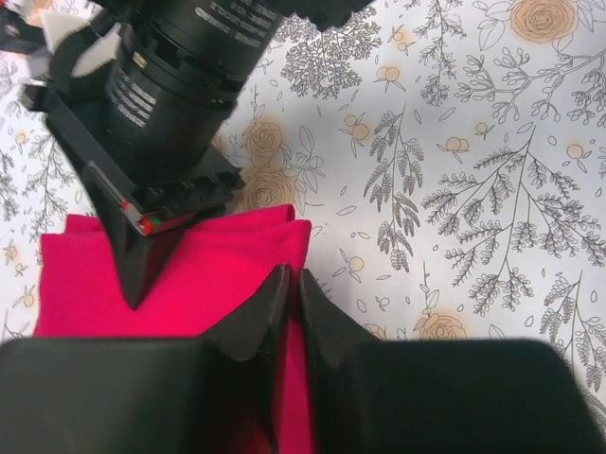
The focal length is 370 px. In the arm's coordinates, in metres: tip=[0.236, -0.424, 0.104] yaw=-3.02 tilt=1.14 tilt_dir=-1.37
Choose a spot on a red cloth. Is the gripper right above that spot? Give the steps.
Red cloth: pixel (222, 260)
Spot straight below the gripper: (292, 275)
Gap right in the picture ≈ -0.043 m
Gap up in the picture ≈ 0.013 m
Picture right, in the arm's axes = (cos(yaw), sin(yaw)) = (cos(-3.02), sin(-3.02)) = (-0.993, -0.121)
Picture up, in the arm's axes = (-sin(yaw), cos(yaw)) = (0.121, -0.993)
Move = gap right × picture right + gap up × picture up = -0.043 × (-0.993, -0.121) + 0.013 × (0.121, -0.993) = (0.044, -0.008) m
Target = tip + move = (0.236, -0.424) + (0.044, -0.008) = (0.280, -0.432) m
Distance to move = √(0.044² + (-0.008)²) = 0.045 m
Lined up (within 0.02 m)? 0.045 ≥ 0.02, so no
